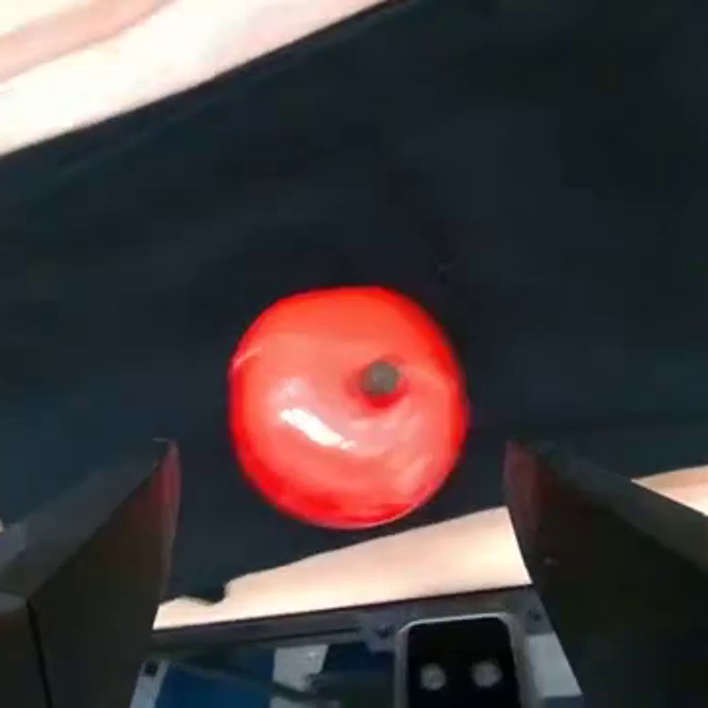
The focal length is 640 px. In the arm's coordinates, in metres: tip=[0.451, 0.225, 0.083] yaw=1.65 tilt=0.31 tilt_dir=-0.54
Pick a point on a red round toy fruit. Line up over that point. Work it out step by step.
Red round toy fruit: pixel (345, 372)
Spot straight below the gripper: (371, 332)
Error right in the picture ~ -0.005 m
Error up in the picture ~ -0.007 m
Picture right, in the arm's axes = (cos(yaw), sin(yaw)) = (cos(1.65), sin(1.65)) = (-0.079, 0.997)
Picture up, in the arm's axes = (-sin(yaw), cos(yaw)) = (-0.997, -0.079)
Move = error right * picture right + error up * picture up = -0.005 * (-0.079, 0.997) + (-0.007) * (-0.997, -0.079) = (0.007, -0.004) m
Target = tip + move = (0.451, 0.225) + (0.007, -0.004) = (0.458, 0.221) m
Length of the move = sqrt(0.007**2 + (-0.004)**2) = 0.008 m
Lined up already (within 0.02 m)? 0.008 < 0.02, so yes
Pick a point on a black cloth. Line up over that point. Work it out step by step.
Black cloth: pixel (467, 156)
Spot straight below the gripper: (371, 332)
Error right in the picture ~ 0.018 m
Error up in the picture ~ 0.033 m
Picture right, in the arm's axes = (cos(yaw), sin(yaw)) = (cos(1.65), sin(1.65)) = (-0.079, 0.997)
Picture up, in the arm's axes = (-sin(yaw), cos(yaw)) = (-0.997, -0.079)
Move = error right * picture right + error up * picture up = 0.018 * (-0.079, 0.997) + 0.033 * (-0.997, -0.079) = (-0.034, 0.015) m
Target = tip + move = (0.451, 0.225) + (-0.034, 0.015) = (0.417, 0.240) m
Length of the move = sqrt((-0.034)**2 + 0.015**2) = 0.037 m
Lined up already (within 0.02 m)? 0.037 >= 0.02, so no
